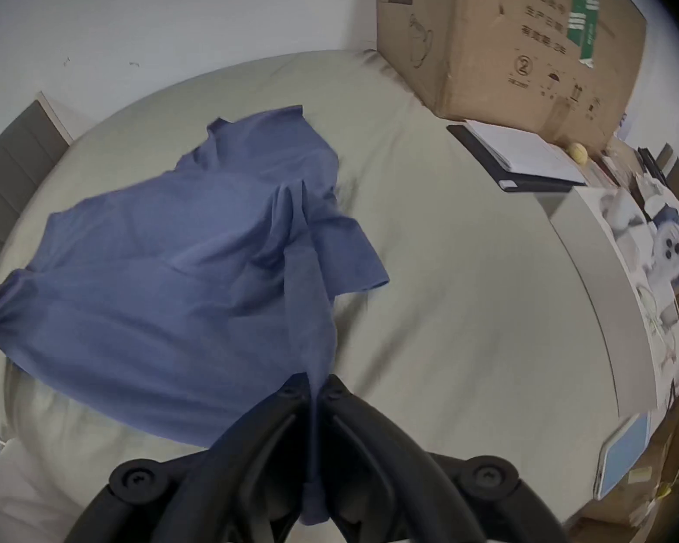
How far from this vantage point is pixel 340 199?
256mm

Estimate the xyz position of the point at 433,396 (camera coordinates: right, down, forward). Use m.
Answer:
(0.074, 0.094, 0.167)

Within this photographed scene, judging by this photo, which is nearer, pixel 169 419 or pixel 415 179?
pixel 169 419

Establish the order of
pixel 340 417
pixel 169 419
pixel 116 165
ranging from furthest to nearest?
1. pixel 116 165
2. pixel 169 419
3. pixel 340 417

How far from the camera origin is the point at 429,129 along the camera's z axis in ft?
1.11

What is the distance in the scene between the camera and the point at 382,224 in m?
0.24

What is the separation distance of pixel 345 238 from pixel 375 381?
120mm

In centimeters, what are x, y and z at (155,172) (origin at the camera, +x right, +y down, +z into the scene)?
(-29.1, -16.3, 30.3)

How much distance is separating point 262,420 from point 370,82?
2.001 ft

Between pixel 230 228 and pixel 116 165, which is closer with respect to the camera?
pixel 230 228

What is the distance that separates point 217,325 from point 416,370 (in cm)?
16.1

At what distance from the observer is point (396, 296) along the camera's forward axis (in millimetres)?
205

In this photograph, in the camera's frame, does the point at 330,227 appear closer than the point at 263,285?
No

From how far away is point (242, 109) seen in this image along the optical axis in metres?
0.39

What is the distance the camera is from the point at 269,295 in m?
0.19

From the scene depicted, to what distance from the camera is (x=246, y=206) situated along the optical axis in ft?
0.74

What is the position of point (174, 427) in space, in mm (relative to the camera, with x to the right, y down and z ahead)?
(-125, 123, 138)

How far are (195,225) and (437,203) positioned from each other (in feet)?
0.85

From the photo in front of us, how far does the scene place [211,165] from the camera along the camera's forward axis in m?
0.27

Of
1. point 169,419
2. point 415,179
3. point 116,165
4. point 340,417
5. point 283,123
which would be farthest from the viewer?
point 116,165

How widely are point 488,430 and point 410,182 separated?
0.26 meters

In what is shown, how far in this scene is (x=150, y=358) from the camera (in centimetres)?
16.0

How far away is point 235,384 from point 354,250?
145 millimetres
